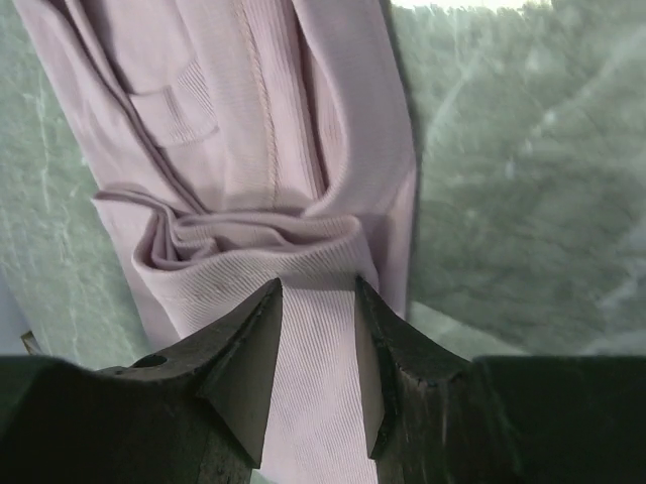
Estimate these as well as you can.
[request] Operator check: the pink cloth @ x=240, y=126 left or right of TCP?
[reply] left
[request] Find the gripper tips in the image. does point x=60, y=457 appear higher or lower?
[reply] lower
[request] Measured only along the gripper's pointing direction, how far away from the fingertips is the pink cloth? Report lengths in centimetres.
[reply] 4.2 centimeters
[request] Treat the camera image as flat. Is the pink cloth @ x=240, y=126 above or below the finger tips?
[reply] above
